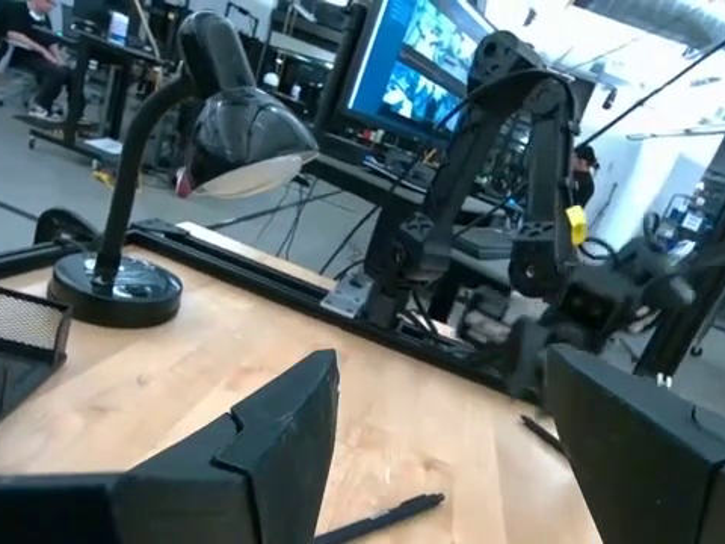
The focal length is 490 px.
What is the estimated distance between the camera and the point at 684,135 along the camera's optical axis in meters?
4.269

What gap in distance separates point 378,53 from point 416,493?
1.071 meters

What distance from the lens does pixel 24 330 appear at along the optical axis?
16.17 inches

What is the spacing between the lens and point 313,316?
0.674m

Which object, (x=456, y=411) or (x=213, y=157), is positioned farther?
(x=456, y=411)

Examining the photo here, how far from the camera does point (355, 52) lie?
47.25 inches

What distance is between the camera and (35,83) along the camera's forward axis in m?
4.175

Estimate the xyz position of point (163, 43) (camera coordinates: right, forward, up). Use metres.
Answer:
(-1.531, 3.888, 1.772)

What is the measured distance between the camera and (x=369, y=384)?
0.554m

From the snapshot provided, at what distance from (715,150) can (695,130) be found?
9.77 inches

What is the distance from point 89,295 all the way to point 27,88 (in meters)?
4.786

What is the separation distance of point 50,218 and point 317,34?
444.4 cm

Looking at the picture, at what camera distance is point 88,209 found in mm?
3167

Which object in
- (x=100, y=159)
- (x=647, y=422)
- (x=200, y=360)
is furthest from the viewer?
(x=100, y=159)

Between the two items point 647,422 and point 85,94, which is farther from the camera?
point 85,94

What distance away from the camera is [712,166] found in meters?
4.183

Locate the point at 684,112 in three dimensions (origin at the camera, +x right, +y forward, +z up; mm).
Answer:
(2914, 4220, 1440)
